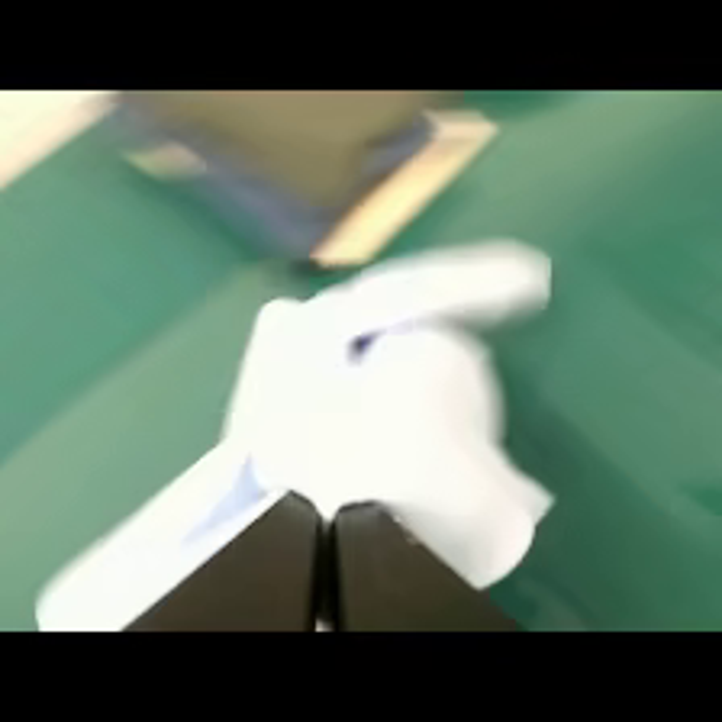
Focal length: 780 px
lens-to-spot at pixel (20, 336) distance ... 28.0 inches.
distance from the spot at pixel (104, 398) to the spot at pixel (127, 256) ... 5.9 inches.
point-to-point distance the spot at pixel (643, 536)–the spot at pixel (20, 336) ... 21.6 inches.
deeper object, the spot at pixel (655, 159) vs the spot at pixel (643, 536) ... The spot at pixel (655, 159).
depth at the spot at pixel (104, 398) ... 25.8 inches.
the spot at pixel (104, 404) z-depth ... 25.6 inches.
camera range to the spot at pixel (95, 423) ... 25.4 inches.
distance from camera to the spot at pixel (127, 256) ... 28.6 inches.
